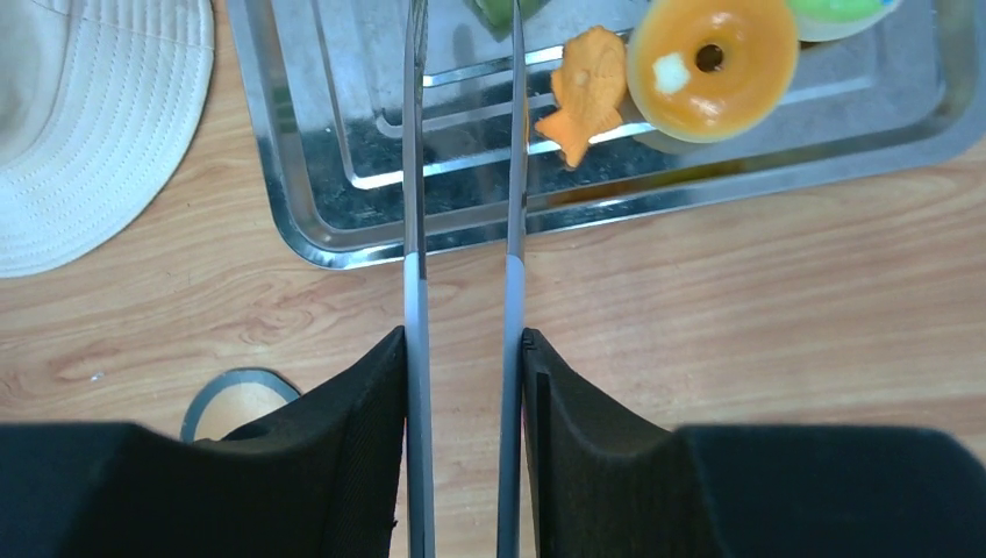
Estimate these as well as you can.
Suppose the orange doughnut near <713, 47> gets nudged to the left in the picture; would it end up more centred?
Yes.

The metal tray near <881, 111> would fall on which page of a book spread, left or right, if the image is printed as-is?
Right.

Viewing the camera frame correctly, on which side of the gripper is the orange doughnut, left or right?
Right.

